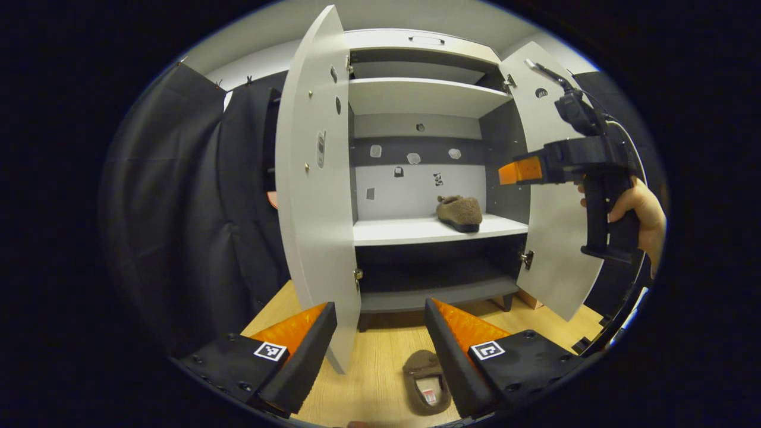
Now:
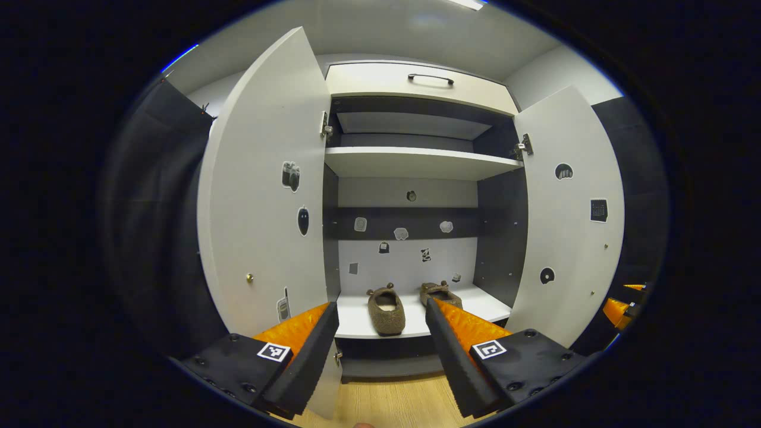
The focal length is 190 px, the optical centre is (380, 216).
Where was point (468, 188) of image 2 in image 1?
[472, 124]
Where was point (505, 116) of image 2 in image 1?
[491, 64]
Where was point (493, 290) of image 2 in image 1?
[506, 213]
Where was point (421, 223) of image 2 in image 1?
[431, 149]
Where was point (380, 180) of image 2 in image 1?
[392, 115]
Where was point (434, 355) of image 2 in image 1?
[456, 283]
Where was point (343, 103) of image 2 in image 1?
[358, 56]
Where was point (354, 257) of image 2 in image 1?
[371, 182]
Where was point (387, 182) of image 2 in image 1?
[398, 117]
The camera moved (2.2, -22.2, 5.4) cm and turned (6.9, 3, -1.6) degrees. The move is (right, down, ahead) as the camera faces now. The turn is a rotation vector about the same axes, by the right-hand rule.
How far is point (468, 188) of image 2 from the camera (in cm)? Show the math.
In image 1: (472, 124)
Lens distortion: too large to triangulate
Depth by eye ≈ 64.9 cm
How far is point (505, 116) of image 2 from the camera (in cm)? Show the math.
In image 1: (491, 64)
Lens distortion: too large to triangulate
Depth by eye ≈ 40.1 cm
